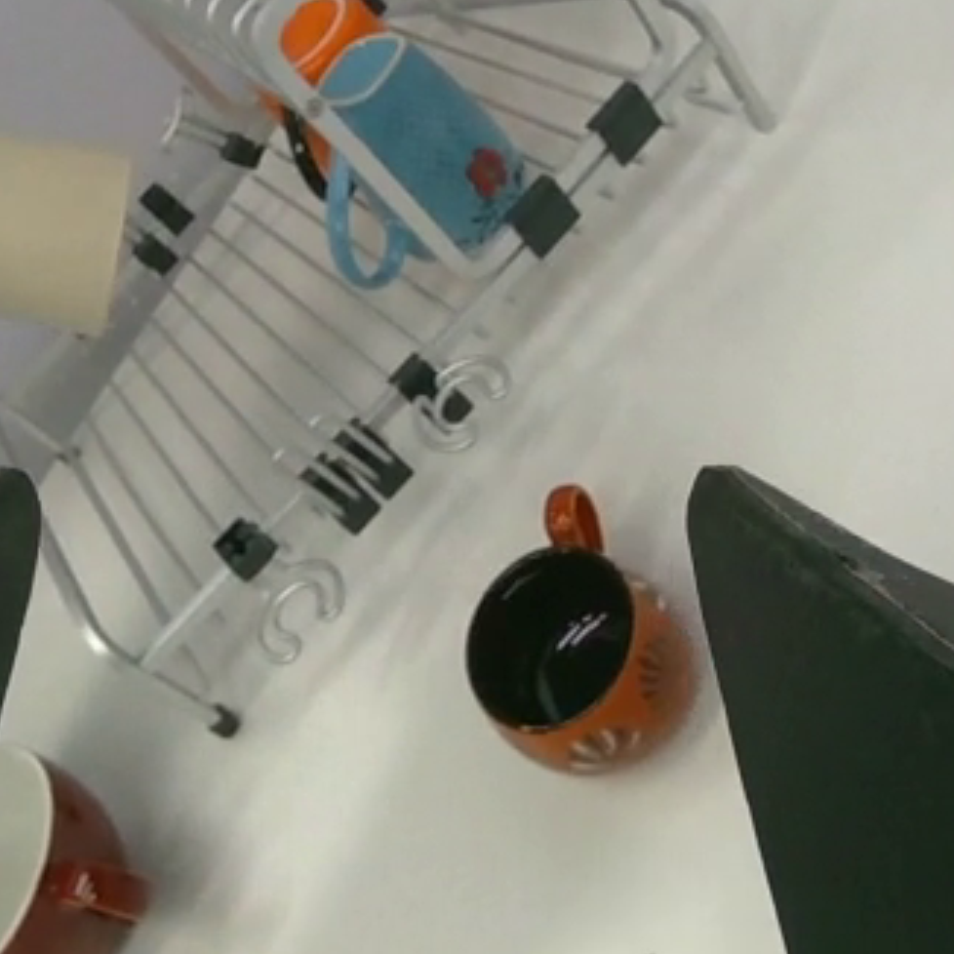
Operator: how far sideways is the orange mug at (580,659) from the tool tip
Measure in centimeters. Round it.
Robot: 8 cm to the right to line up with the orange mug at (580,659).
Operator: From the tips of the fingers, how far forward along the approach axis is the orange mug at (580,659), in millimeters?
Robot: Looks like 114 mm.
